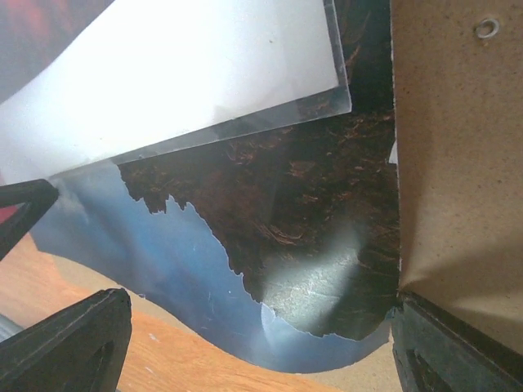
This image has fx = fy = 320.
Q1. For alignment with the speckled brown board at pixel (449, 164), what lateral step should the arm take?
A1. Around 4.6 centimetres to the right.

